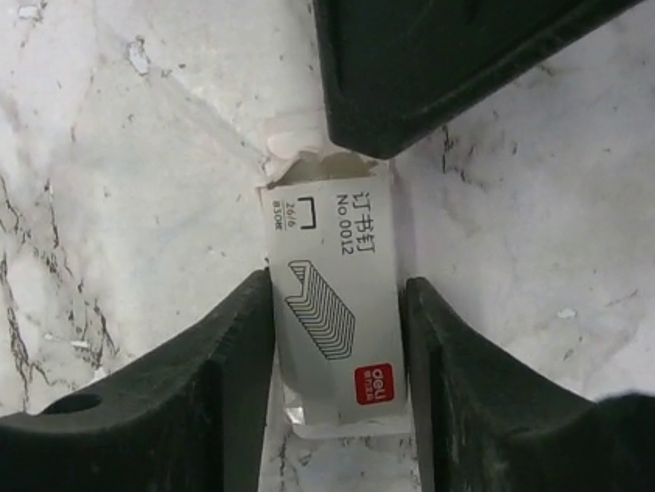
Measured from the camera, point column 50, row 156 sits behind point column 590, row 13 by 94 millimeters.
Measured in 3D, the distance from point column 554, row 249 to point column 590, row 13 is 90 millimeters.
The distance between the lens and point column 170, row 10 is 152 millimeters.
Measured in 3D, the distance from point column 629, row 142 to point column 170, row 10 is 118 millimeters.
A string stretched from point column 413, row 469 to point column 50, row 156 would measure 123 millimeters.
Point column 84, row 55 lies at roughly 156 millimeters from the camera.
